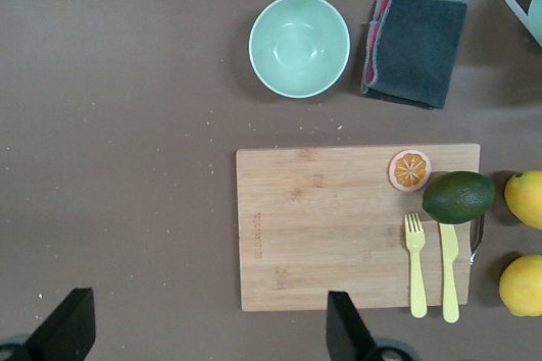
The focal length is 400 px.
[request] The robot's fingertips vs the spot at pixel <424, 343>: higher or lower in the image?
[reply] higher
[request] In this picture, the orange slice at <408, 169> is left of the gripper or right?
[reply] right
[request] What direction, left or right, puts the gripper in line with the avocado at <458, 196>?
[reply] right
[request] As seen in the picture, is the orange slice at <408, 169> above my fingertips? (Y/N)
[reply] Y
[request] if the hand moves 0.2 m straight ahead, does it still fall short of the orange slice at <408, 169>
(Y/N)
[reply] Y
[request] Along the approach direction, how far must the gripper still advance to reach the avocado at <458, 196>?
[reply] 0.310 m
